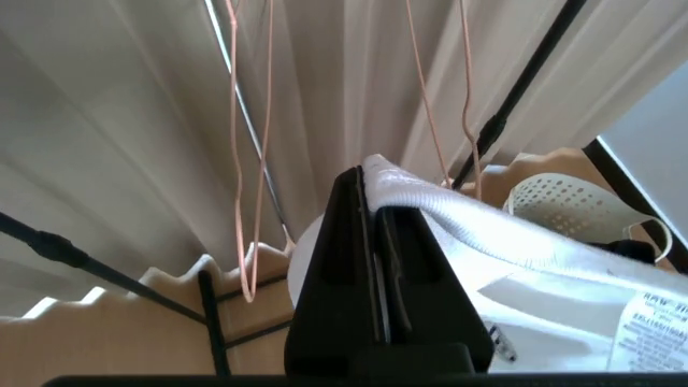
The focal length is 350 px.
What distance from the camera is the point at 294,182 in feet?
3.289

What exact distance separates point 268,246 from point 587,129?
1.412 meters

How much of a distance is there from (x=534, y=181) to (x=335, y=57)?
2.983 feet

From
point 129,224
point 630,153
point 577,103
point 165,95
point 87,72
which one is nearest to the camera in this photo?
point 87,72

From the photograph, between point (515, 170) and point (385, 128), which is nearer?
point (385, 128)

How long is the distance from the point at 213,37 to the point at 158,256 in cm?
85.0

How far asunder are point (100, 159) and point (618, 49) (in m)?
1.323

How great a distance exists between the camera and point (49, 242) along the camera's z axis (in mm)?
485

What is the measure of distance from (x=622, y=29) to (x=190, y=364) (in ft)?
5.297

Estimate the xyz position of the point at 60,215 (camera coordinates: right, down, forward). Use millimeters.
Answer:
(-625, 44, 773)

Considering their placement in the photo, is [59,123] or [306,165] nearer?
[59,123]

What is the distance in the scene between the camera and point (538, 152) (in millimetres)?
1534

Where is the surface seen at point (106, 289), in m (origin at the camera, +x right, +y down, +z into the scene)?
(-0.856, 0.344, 1.270)

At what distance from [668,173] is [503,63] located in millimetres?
991

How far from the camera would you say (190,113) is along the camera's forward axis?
0.679 metres

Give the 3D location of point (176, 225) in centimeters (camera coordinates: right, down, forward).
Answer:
(-47.7, 8.6, 101.6)

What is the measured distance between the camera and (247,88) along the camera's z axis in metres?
0.619

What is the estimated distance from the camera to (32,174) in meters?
0.633

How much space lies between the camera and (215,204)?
0.969 metres

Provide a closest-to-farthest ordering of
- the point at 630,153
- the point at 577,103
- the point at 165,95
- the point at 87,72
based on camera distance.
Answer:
1. the point at 87,72
2. the point at 165,95
3. the point at 577,103
4. the point at 630,153

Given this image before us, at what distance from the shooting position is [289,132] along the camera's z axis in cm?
82.0

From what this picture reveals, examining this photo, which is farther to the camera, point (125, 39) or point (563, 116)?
point (563, 116)

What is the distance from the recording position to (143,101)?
59.0cm
